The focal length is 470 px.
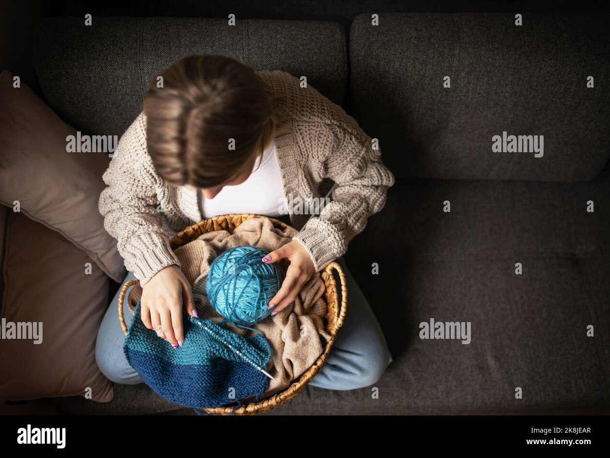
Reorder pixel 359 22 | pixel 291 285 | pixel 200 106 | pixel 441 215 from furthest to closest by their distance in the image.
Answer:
pixel 441 215 > pixel 359 22 > pixel 291 285 > pixel 200 106

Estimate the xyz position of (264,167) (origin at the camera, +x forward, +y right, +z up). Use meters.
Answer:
(0.99, -0.09, 0.13)

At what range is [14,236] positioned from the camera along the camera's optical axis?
3.48 feet

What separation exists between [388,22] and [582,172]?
2.33 feet

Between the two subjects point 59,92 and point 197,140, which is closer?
point 197,140

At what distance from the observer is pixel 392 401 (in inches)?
46.7

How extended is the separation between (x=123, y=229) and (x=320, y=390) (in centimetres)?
62

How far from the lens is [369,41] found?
3.65ft

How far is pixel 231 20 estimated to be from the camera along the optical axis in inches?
43.3

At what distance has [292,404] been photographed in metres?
1.17

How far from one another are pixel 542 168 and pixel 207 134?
1.04 meters

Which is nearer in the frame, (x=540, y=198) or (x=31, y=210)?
(x=31, y=210)

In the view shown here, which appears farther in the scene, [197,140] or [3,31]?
[3,31]

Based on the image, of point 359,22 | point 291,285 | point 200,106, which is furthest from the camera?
point 359,22

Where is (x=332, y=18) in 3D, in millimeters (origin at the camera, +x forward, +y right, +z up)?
(1390, 81, 623)

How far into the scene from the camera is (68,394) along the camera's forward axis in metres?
1.08

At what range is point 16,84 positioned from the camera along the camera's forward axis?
3.44 feet

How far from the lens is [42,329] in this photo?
1.05m

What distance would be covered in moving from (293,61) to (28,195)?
66 centimetres

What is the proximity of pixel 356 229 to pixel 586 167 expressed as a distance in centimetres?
73

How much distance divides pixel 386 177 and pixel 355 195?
8 centimetres

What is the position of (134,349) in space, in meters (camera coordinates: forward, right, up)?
(0.93, -0.34, -0.24)

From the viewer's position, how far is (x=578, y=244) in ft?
4.42
